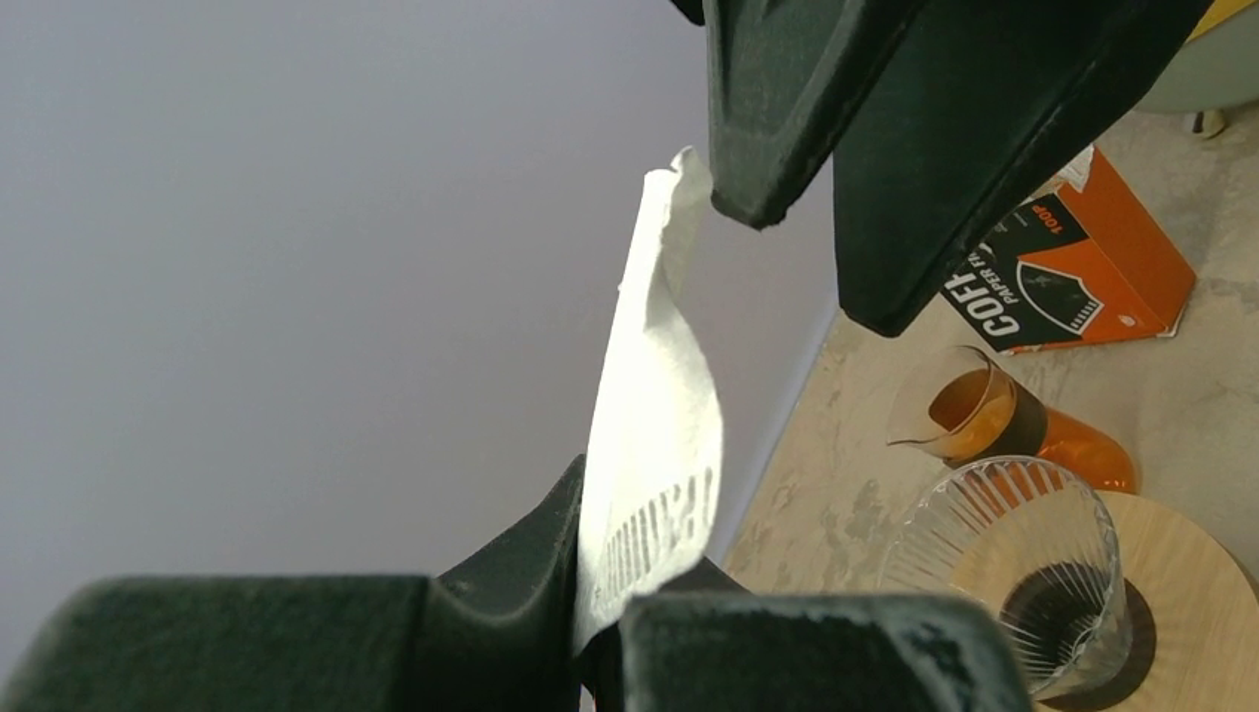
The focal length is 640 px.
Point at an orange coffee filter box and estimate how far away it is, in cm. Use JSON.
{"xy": [1077, 275], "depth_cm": 43.5}
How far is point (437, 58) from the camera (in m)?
0.690
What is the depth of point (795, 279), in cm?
86.3
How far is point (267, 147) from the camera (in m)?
0.607
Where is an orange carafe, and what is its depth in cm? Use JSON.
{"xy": [998, 422], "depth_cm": 37.1}
